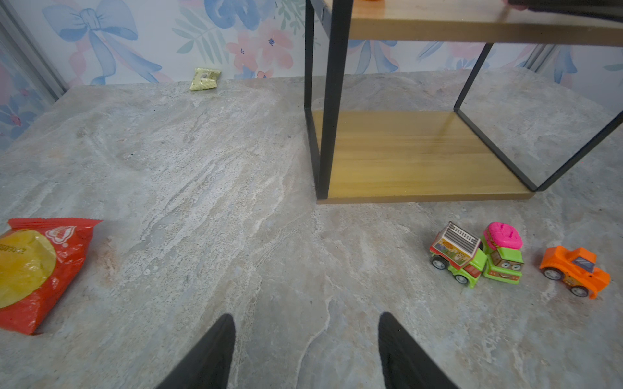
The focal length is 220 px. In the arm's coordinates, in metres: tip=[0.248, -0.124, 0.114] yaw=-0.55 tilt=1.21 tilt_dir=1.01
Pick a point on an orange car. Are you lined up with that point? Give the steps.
Orange car: pixel (559, 264)
Spot straight below the gripper: (300, 366)
Gap right in the image ≈ 0.253 m
Gap up in the image ≈ 0.073 m
Image right, in the arm's axes = (cos(yaw), sin(yaw)) = (cos(-0.55), sin(-0.55)) = (0.853, -0.523)
Image up, in the arm's axes = (-sin(yaw), cos(yaw)) = (0.523, 0.853)
Move = gap right · image right + gap up · image up = 0.253 · (0.853, -0.523) + 0.073 · (0.523, 0.853) = (0.254, -0.070) m
Target = tip + move = (0.248, -0.124) + (0.254, -0.070) = (0.502, -0.194) m
Length of the move = √(0.254² + (-0.070)²) = 0.263 m
Lined up (within 0.02 m)? 0.263 ≥ 0.02, so no
